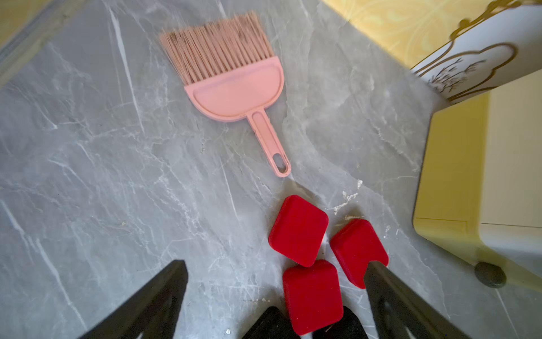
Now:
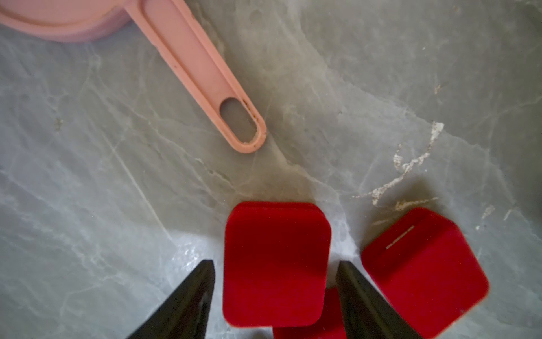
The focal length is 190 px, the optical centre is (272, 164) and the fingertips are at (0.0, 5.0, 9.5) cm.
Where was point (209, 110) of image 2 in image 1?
[269, 156]
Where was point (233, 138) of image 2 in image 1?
[276, 169]
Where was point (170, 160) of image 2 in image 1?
[246, 175]
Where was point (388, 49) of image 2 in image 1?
[338, 147]
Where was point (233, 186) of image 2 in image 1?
[271, 193]
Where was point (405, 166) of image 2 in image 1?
[347, 197]
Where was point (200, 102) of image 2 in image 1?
[266, 152]
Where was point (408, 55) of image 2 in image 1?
[345, 150]
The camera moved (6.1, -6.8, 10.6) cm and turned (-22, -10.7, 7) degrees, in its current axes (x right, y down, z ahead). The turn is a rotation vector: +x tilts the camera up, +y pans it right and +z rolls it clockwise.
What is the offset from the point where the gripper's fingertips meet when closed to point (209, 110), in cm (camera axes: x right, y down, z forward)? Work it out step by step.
Match in image 1: (269, 156)
Lens distortion: small
With the camera's turn undone = (269, 156) rotated by (22, 10.7, -7) degrees = (301, 75)
Disparity in x = 301 - 209 = 92 px
Pixels from centre = 301 - 272 = 29 px
Depth = (focal length * move right - pixels from centre * move ahead) / disparity = (190 * 6.1 - 29 * 10.6) / 92 = (1159 - 307.4) / 92 = 851.6 / 92 = 9.3 cm
Right of the camera = (x - centre x) * depth / focal length = (209 - 272) * 9.3 / 190 = -3.1 cm
Down from the camera = (y - centre y) * depth / focal length = (110 - 164) * 9.3 / 190 = -2.6 cm
Offset = (right, down, depth) - fingertips = (-3.1, -2.6, 9.3) - (0.0, 5.0, 9.5) = (-3.1, -7.6, -0.2) cm
Would closing now pinch that exact spot? no
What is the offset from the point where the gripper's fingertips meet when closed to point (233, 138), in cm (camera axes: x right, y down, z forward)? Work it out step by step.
Match in image 1: (276, 169)
Lens distortion: small
With the camera's turn undone = (276, 169) rotated by (22, 10.7, -7) degrees = (310, 89)
Disparity in x = 310 - 233 = 77 px
Pixels from centre = 310 - 272 = 38 px
Depth = (focal length * move right - pixels from centre * move ahead) / disparity = (190 * 6.1 - 38 * 10.6) / 77 = (1159 - 402.8) / 77 = 756.2 / 77 = 9.8 cm
Right of the camera = (x - centre x) * depth / focal length = (233 - 272) * 9.8 / 190 = -2.0 cm
Down from the camera = (y - centre y) * depth / focal length = (138 - 164) * 9.8 / 190 = -1.3 cm
Offset = (right, down, depth) - fingertips = (-2.0, -1.3, 9.8) - (0.0, 5.0, 9.5) = (-2.0, -6.3, 0.3) cm
Would closing now pinch that exact spot? no
